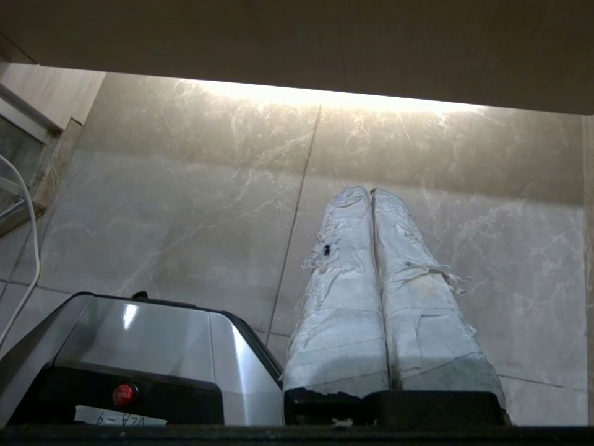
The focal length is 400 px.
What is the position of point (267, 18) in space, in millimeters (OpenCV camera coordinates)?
(-41, -286, 564)

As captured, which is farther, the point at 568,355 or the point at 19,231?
the point at 19,231

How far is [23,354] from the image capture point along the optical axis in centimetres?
58.8

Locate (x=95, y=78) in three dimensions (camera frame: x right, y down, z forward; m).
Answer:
(-0.496, -0.356, 1.035)

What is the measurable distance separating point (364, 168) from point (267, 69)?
296 mm

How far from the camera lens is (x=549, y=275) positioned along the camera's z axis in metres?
0.70

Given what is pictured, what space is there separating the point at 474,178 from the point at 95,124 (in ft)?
2.94

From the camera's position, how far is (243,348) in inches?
21.00

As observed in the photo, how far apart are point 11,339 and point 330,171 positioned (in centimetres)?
73.5

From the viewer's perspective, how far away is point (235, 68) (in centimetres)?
68.5

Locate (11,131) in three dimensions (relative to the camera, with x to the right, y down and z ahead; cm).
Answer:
(-59.4, -19.2, 88.9)

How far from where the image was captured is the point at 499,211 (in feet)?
2.50

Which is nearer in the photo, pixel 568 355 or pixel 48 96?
pixel 568 355

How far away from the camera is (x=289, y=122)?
92.3cm

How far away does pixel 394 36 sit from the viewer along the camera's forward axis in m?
0.54

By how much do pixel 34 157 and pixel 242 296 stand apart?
0.58 meters

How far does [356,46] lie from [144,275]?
611mm

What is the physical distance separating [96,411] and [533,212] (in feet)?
2.62

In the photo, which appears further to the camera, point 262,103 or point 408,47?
point 262,103

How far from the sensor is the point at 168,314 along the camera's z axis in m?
0.55

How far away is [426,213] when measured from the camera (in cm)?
79.0
